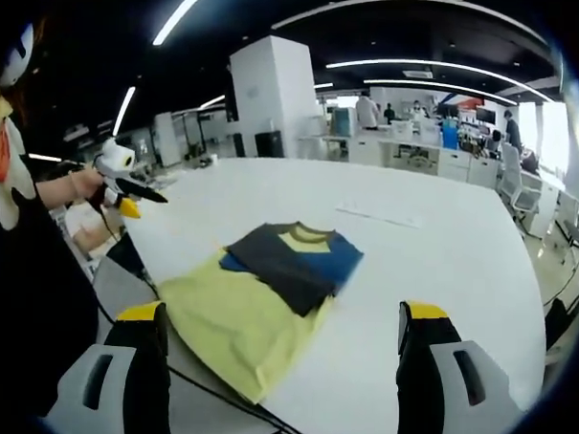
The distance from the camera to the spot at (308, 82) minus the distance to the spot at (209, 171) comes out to 1.5 m.
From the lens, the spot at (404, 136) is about 2.0 m away.
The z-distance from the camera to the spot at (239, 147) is 3.7 m.
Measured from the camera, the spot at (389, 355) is 0.2 m away.
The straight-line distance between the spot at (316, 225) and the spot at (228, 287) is 0.3 m.
